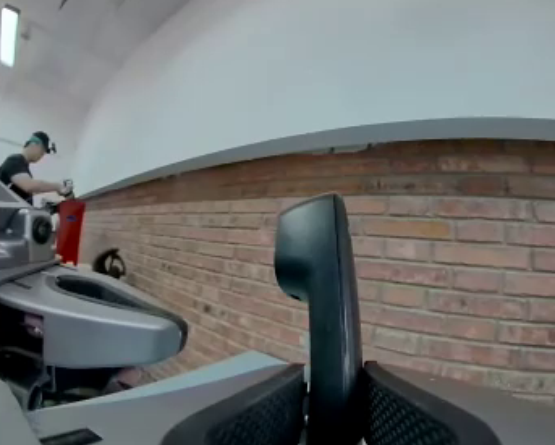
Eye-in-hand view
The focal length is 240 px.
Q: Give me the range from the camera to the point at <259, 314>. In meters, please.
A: 0.793
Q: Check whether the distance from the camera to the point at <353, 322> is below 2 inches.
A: No
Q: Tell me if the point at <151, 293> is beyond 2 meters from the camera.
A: No
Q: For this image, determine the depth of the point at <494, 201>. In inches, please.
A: 16.6
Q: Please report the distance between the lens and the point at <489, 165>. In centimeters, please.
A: 43.9
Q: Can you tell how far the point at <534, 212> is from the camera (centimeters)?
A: 36.0
